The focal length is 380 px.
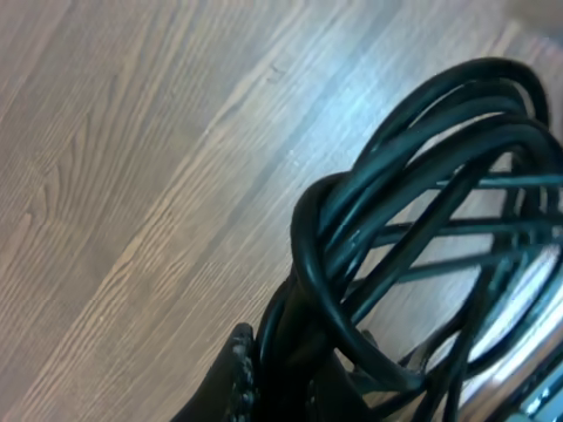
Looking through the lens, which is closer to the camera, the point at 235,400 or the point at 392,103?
the point at 235,400

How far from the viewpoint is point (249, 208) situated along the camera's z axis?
1.224ft

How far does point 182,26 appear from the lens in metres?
0.38

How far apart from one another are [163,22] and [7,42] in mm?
194

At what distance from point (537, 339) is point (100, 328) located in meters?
0.43

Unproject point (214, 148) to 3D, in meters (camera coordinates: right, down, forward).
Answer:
(-0.066, -0.062, 0.379)

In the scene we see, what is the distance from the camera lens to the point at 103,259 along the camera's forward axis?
412 mm

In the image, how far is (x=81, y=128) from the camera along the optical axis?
1.353 ft

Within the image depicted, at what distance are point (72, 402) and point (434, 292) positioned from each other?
40.8 centimetres

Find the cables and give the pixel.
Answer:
(427, 152)

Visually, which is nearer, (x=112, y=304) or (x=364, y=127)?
(x=364, y=127)

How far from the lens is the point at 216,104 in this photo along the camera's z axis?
377mm

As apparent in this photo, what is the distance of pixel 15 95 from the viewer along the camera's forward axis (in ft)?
1.41

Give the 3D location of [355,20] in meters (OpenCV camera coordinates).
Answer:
(0.068, -0.174, 0.345)

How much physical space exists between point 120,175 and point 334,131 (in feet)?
0.75

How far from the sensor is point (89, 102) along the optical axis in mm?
409

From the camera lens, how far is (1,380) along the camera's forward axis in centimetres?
44.9
